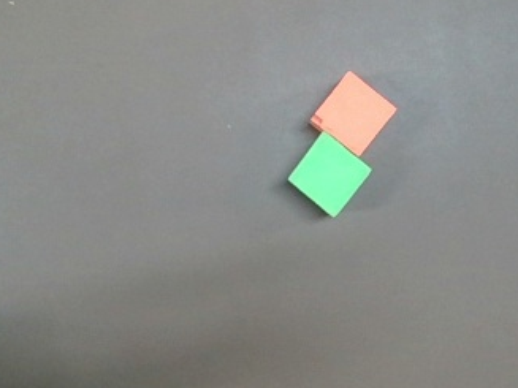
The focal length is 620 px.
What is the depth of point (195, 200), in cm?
64.9
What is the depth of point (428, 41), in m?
0.638
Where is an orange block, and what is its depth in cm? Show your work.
Location: (355, 111)
Opposite edges: (334, 138), (372, 89)
Size in the image = √((372 - 334)² + (138 - 89)²) = 62 px
Real size ≈ 5.9 cm
Depth = focal length × real size / size in the image = 620 × 5.9 / 62 = 59.0 cm
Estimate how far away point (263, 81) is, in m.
0.642
